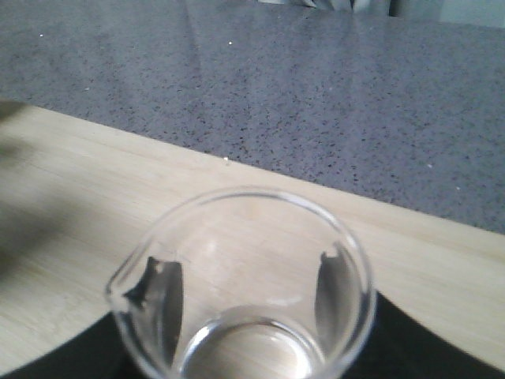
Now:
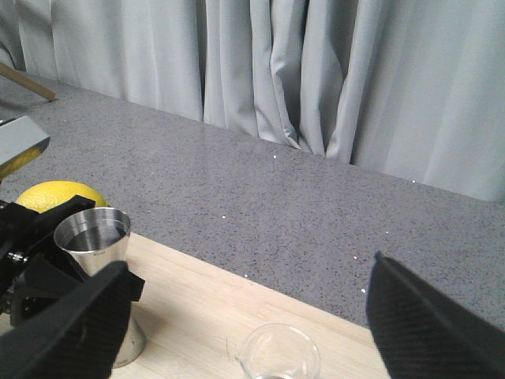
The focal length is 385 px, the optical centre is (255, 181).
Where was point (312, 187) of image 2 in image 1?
[333, 45]
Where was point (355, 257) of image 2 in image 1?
[410, 121]
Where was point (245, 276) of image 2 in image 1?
[223, 158]
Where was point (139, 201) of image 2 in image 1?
[74, 79]
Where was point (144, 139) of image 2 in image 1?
[98, 15]
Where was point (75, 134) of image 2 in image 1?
[10, 19]
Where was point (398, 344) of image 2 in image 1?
on the gripper
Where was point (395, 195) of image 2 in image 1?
[464, 42]
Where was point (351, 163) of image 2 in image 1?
[391, 14]
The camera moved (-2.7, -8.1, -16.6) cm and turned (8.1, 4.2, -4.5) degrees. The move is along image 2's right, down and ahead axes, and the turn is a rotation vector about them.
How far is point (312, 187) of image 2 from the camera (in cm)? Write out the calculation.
Same point in image 1: (333, 45)
Lens distortion: small
With the camera's turn undone = (333, 45) rotated by (-8.1, -4.2, 4.5) degrees = (309, 110)
Disparity in y = 110 - 187 = -77 px
Pixels from centre = 110 - 181 = -71 px
Depth = (focal length * move down - pixels from centre * move ahead) / disparity = (385 * (-8.1) - (-71) * (-16.6)) / (-77) = (-3118.5 - 1178.6) / (-77) = -4297.1 / (-77) = 55.8 cm
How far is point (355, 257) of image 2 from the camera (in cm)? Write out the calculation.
Same point in image 1: (410, 121)
Lens distortion: small
With the camera's turn undone = (410, 121) rotated by (-8.1, -4.2, 4.5) degrees = (379, 187)
Disparity in y = 187 - 257 = -70 px
Pixels from centre = 187 - 181 = 6 px
Depth = (focal length * move down - pixels from centre * move ahead) / disparity = (385 * (-8.1) - 6 * (-16.6)) / (-70) = (-3118.5 - (-99.6)) / (-70) = -3018.9 / (-70) = 43.1 cm
